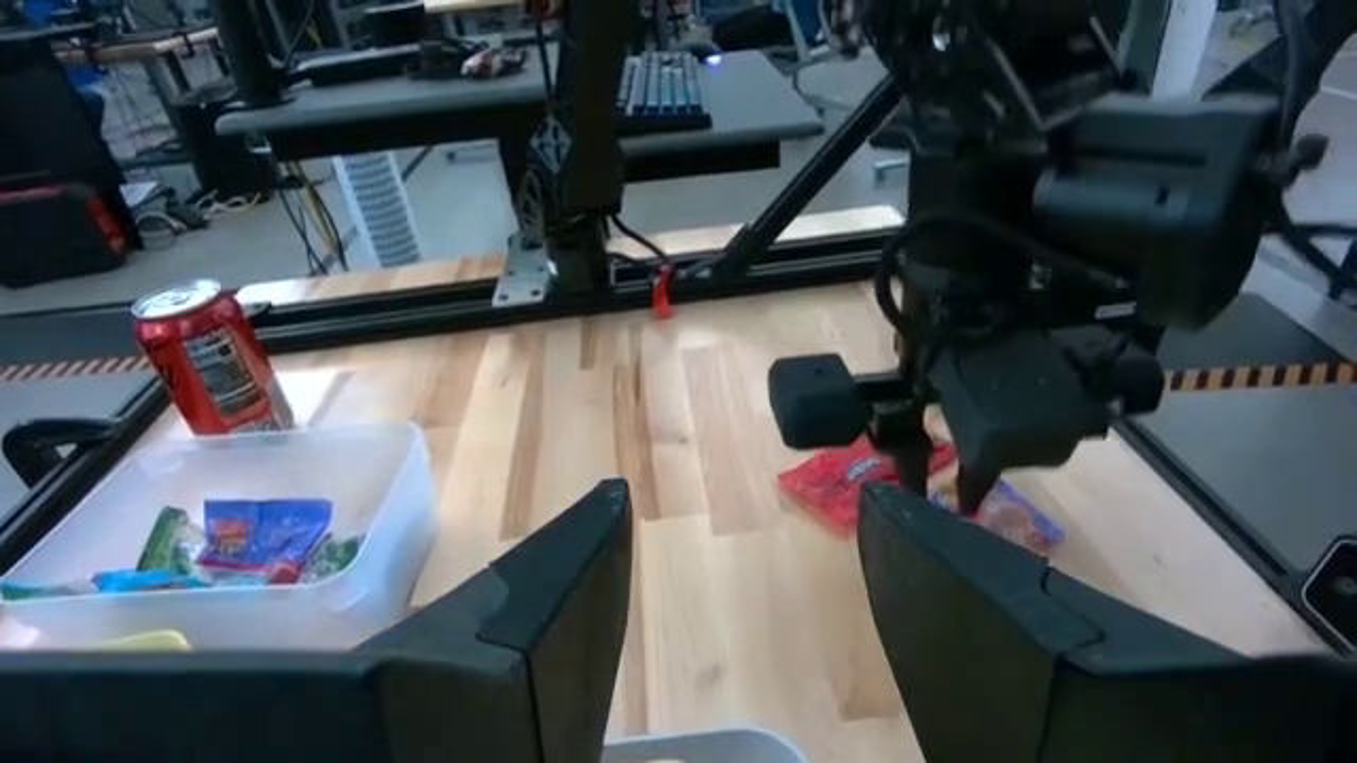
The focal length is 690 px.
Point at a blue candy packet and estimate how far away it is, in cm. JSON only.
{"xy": [266, 533], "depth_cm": 40.5}
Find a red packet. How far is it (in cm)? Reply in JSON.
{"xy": [827, 480], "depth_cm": 43.4}
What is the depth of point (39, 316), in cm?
295.6
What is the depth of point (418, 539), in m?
0.40
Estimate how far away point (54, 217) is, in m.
3.17
